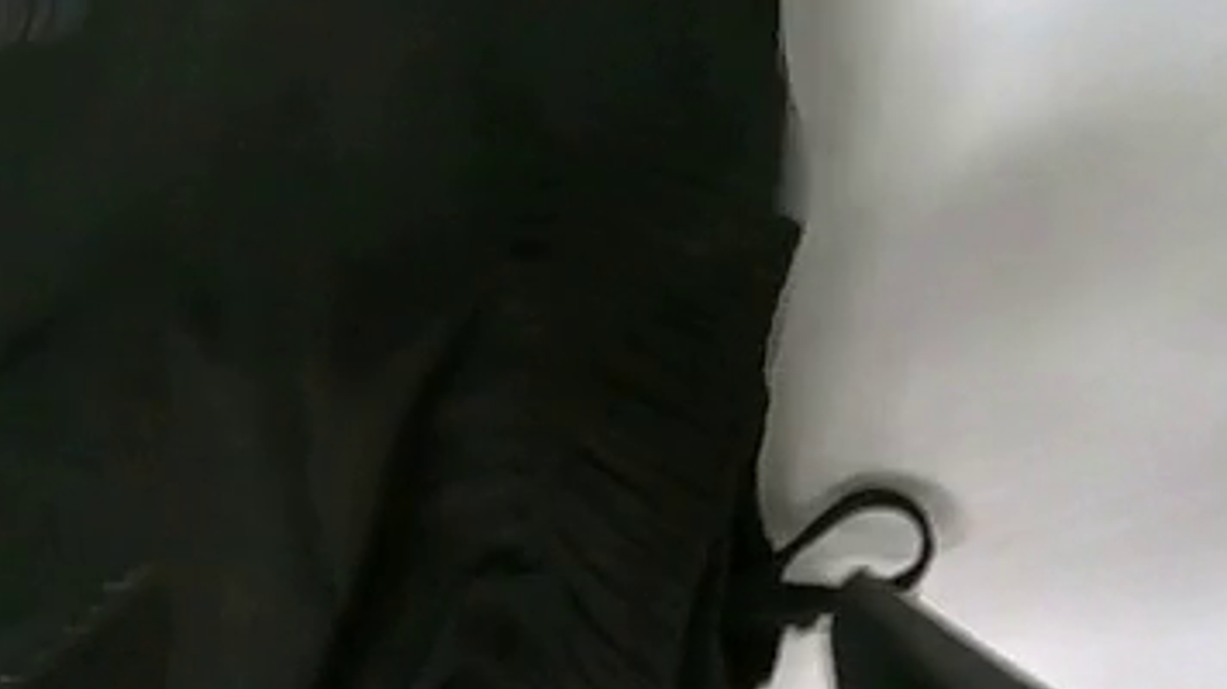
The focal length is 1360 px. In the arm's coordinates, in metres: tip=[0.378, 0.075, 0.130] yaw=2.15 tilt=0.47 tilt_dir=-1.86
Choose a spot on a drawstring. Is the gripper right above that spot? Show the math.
Drawstring: pixel (863, 539)
Spot straight below the gripper: (696, 268)
Offset right in the image ~ 0.032 m
Offset up in the image ~ -0.062 m
Image right, in the arm's axes = (cos(yaw), sin(yaw)) = (cos(2.15), sin(2.15)) = (-0.547, 0.837)
Image up, in the arm's axes = (-sin(yaw), cos(yaw)) = (-0.837, -0.547)
Move = offset right * image right + offset up * image up = 0.032 * (-0.547, 0.837) + (-0.062) * (-0.837, -0.547) = (0.034, 0.061) m
Target = tip + move = (0.378, 0.075) + (0.034, 0.061) = (0.412, 0.136) m
Length of the move = sqrt(0.034**2 + 0.061**2) = 0.070 m
Lined up (within 0.02 m)? 0.070 >= 0.02, so no
